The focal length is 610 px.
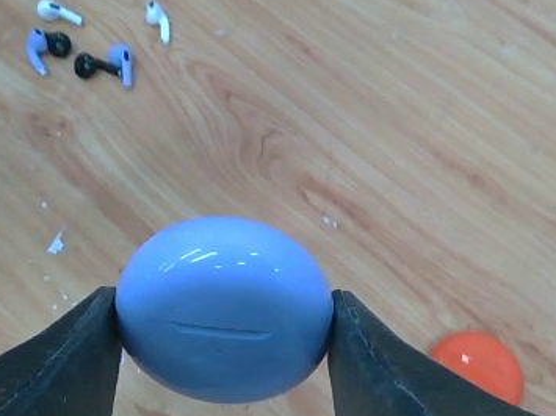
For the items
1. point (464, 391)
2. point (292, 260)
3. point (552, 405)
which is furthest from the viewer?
point (552, 405)

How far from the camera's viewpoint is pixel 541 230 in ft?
1.233

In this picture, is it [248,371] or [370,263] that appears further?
[370,263]

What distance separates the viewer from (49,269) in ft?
1.098

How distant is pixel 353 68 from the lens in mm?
427

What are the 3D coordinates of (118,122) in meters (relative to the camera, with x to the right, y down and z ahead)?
(-0.102, -0.054, 0.388)

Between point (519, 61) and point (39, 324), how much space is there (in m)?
0.365

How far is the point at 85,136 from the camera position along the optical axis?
38.0 cm

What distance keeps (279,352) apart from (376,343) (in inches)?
0.97

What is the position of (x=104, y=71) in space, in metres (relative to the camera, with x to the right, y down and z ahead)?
(-0.117, -0.092, 0.406)

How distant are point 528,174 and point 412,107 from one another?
8.6 cm

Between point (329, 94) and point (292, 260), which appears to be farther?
point (329, 94)

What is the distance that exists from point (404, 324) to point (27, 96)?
27.6 cm

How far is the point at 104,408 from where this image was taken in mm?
125

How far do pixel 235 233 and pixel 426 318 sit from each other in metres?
0.240

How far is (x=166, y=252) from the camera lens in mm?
125

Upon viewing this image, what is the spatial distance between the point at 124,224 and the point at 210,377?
23.8 centimetres

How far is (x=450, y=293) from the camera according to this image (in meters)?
0.350

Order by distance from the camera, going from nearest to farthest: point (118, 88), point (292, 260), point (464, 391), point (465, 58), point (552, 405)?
point (464, 391)
point (292, 260)
point (552, 405)
point (118, 88)
point (465, 58)

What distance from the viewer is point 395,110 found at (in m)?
0.412

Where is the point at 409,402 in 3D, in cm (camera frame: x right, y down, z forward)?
(1.8, 2.6, 8.3)

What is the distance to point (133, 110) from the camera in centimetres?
39.4

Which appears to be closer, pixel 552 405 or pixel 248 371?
pixel 248 371
